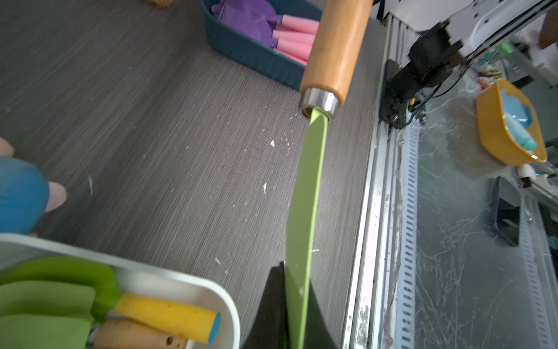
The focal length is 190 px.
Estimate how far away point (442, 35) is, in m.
0.357
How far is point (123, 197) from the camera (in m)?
0.237
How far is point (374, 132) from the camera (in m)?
0.425
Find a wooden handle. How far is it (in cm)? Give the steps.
Pixel: (334, 55)
Edge pixels: (314, 40), (358, 53)
Apparent span = √((358 - 314)² + (53 - 40)²) = 46 px
Actual span ≈ 2.1 cm
Depth = focal length × actual span / apparent span = 190 × 2.1 / 46 = 8.7 cm
